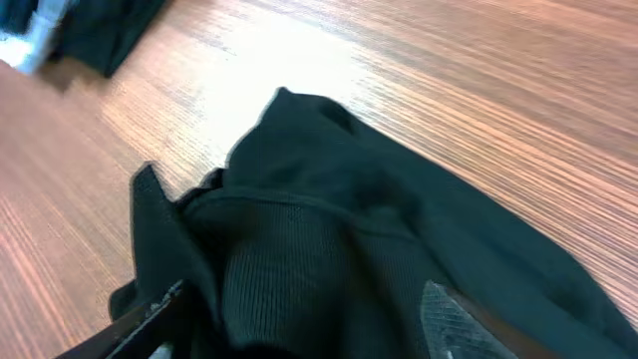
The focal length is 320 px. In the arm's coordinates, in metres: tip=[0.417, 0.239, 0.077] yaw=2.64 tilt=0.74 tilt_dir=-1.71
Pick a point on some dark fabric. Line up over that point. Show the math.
Dark fabric: pixel (377, 219)
Spot straight below the gripper: (357, 284)
Gap right in the picture: about 0.010 m
Gap up in the picture: about 0.033 m
Picture right, in the arm's axes = (cos(yaw), sin(yaw)) = (cos(2.64), sin(2.64)) = (-0.877, 0.481)
Picture up, in the arm's axes = (-sin(yaw), cos(yaw)) = (-0.481, -0.877)
Move = gap right * picture right + gap up * picture up = 0.010 * (-0.877, 0.481) + 0.033 * (-0.481, -0.877) = (-0.025, -0.024) m
New position = tip + move = (0.417, 0.239) + (-0.025, -0.024) = (0.392, 0.215) m
Distance to move = sqrt((-0.025)^2 + (-0.024)^2) = 0.035 m
Lined up before moving (within 0.02 m)? 0.035 >= 0.02, so no
